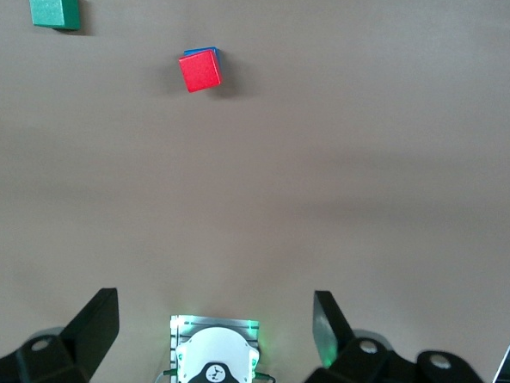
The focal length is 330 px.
the red block @ <199, 68> L/R of the fingertips: left
the blue block @ <190, 52> side relative to gripper (left/right): left
gripper advance to level with the red block @ <199, 68>: 329 mm
Own-frame vertical fingertip shift toward the blue block @ <190, 52>: up
